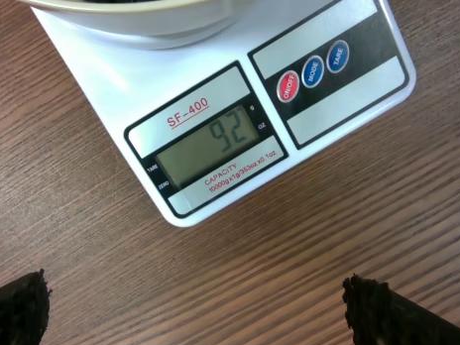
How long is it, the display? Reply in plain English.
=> It's about 0.050 m long.
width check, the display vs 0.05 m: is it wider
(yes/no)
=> no
